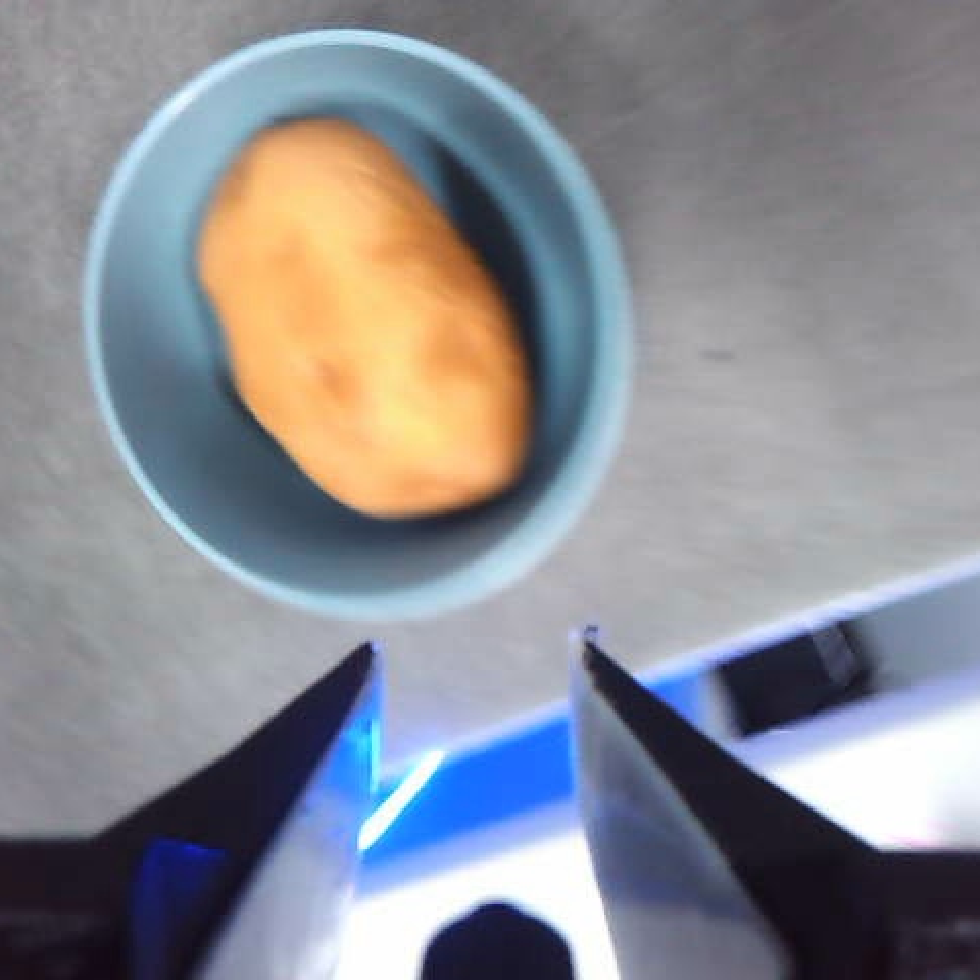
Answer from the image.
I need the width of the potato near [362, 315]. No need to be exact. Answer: 67 mm
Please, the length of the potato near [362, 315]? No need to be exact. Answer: 98 mm
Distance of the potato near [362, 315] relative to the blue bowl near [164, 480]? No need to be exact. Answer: 69 mm
